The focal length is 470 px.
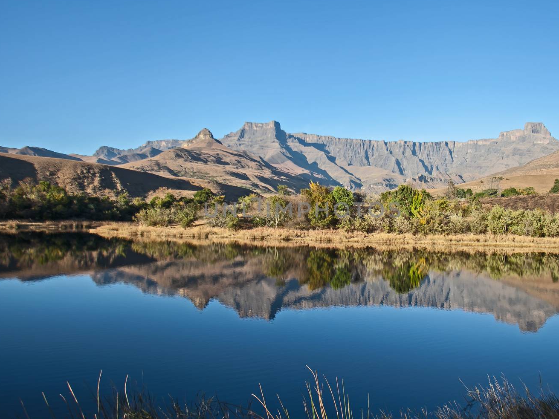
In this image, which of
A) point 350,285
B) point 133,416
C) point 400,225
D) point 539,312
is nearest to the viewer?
point 133,416

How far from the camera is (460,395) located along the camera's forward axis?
30.8ft

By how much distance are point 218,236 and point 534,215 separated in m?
29.5

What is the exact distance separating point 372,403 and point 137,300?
12.3m

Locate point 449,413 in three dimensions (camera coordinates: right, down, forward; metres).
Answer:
(2.86, 3.44, 7.71)

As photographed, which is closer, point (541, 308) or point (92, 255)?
point (541, 308)

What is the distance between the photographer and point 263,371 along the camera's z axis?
10.8 metres

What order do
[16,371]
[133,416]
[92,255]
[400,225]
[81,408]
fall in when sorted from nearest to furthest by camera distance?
1. [133,416]
2. [81,408]
3. [16,371]
4. [92,255]
5. [400,225]

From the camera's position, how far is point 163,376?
1044 cm

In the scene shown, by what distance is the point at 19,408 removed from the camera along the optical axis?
348 inches

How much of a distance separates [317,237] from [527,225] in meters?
19.0

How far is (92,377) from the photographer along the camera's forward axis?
10.3 m

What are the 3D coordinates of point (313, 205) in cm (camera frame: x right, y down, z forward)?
(338, -41, 4636)

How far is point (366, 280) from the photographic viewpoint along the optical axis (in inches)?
895

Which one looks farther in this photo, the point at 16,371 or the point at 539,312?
the point at 539,312

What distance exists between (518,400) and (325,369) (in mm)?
4354

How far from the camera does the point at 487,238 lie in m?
39.6

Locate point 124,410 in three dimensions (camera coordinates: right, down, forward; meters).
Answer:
(-2.48, 3.22, 7.60)

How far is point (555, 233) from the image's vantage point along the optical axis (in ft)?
131

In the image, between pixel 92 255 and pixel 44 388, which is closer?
pixel 44 388

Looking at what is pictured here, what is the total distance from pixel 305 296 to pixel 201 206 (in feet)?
117

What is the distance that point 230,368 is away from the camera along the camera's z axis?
1092 centimetres

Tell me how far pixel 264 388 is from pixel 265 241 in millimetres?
32191
